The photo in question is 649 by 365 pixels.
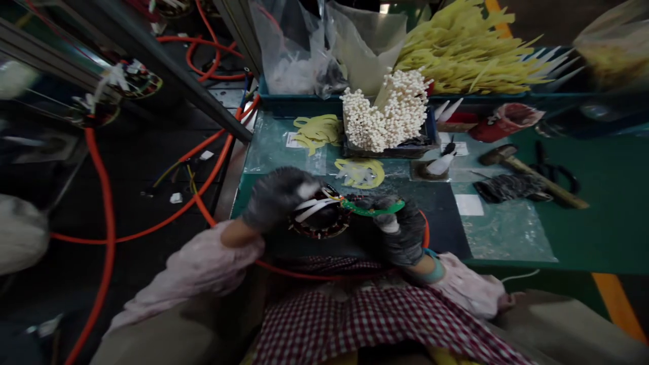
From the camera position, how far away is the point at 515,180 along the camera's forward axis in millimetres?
335

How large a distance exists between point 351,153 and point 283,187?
0.24m

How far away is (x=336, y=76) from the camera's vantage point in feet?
1.02

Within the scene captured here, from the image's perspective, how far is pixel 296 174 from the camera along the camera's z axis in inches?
8.19

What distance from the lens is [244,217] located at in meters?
0.22

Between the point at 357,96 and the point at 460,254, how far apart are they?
1.468ft

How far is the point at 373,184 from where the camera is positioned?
37.1 centimetres

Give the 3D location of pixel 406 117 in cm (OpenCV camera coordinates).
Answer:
(14.1, -14.6, 26.6)

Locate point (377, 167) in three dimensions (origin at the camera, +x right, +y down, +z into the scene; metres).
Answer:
(0.133, -0.050, 0.380)

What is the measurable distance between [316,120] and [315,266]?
494 millimetres

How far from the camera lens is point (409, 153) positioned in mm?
371

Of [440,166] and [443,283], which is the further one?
[440,166]

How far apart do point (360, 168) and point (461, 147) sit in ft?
0.86

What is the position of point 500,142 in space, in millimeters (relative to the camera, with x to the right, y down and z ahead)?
(450, -137, 402)

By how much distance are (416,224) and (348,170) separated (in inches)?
8.55

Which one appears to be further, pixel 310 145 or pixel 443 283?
pixel 310 145

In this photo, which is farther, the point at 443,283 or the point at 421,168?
the point at 421,168

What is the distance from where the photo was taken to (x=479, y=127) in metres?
0.38

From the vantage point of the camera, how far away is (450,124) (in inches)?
15.19

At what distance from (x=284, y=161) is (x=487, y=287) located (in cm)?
45.8

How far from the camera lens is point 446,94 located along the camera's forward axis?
335mm
